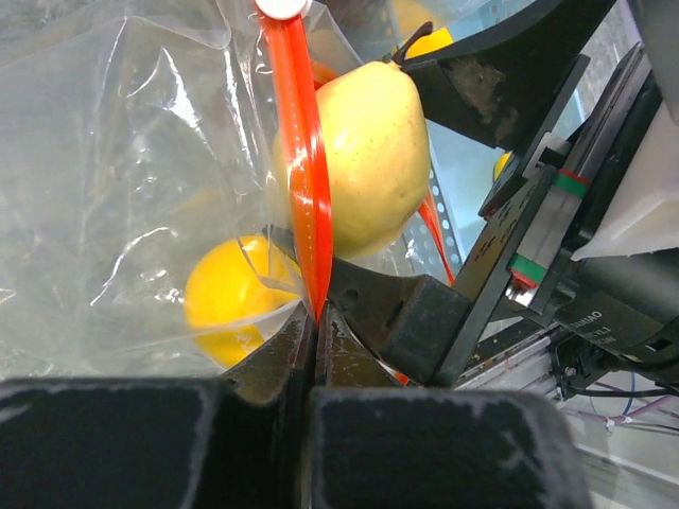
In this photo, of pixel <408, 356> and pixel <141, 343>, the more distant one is pixel <141, 343>.
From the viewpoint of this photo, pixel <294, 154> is 11.9 centimetres away.
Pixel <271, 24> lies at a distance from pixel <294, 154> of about 3.8 centimetres.
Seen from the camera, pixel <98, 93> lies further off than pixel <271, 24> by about 18.1 centimetres.
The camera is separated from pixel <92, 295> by 29.0 centimetres.
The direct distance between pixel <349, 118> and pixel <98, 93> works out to 23.8 centimetres.
